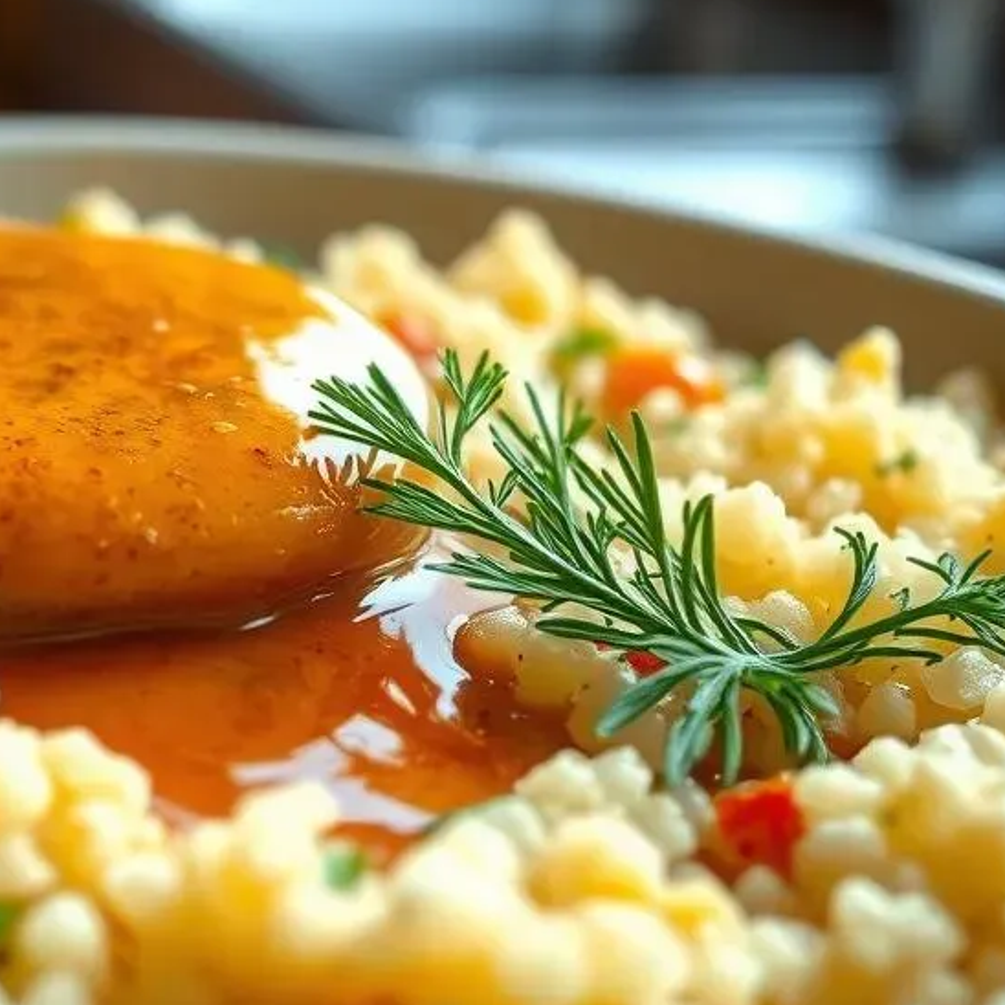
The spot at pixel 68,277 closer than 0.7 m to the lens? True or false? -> True.
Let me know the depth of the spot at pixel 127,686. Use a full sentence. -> The distance from the camera to the spot at pixel 127,686 is 0.261 m.
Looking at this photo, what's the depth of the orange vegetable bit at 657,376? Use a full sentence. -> The orange vegetable bit at 657,376 sits 0.319 m from the camera.
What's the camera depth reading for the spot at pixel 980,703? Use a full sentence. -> The distance between the lens and the spot at pixel 980,703 is 0.263 m.
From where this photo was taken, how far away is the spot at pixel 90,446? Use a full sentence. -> Looking through the camera, the spot at pixel 90,446 is about 0.271 m away.
